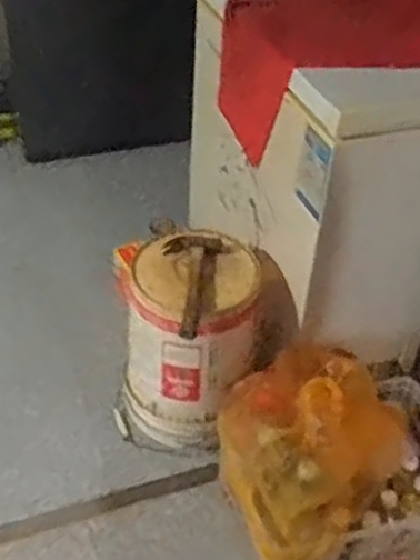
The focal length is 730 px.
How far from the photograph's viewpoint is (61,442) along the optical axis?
66.46 inches

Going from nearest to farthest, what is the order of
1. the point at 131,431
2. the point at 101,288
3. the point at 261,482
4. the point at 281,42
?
the point at 261,482, the point at 281,42, the point at 131,431, the point at 101,288

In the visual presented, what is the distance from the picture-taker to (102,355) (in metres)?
1.878

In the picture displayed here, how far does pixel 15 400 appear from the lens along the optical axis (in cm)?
178.3

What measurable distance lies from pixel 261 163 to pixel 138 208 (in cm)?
83.8

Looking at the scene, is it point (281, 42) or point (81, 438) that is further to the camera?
point (81, 438)

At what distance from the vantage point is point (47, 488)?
1.604 m

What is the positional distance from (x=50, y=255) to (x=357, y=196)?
101.0 cm

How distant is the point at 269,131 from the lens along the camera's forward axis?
1.472 m

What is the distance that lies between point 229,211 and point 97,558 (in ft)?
2.770

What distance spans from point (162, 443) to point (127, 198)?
0.950m

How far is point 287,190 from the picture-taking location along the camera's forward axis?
1.512 metres

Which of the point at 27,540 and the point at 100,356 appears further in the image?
the point at 100,356

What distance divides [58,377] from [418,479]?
2.921 ft

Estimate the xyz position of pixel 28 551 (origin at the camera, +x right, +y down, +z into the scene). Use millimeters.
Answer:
(-377, 563, 1513)

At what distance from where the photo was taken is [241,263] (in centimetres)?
152.1

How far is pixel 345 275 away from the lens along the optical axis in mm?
1728

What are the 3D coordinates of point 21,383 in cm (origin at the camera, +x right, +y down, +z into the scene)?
(-47.5, 26.2, 182.3)

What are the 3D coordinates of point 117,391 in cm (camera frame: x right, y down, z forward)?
(-22.3, 26.8, 174.7)

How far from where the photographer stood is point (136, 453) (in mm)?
1668

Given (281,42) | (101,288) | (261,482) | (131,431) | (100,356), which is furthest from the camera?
(101,288)

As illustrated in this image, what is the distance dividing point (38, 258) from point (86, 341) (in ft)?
1.268

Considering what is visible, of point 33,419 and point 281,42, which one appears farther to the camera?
point 33,419
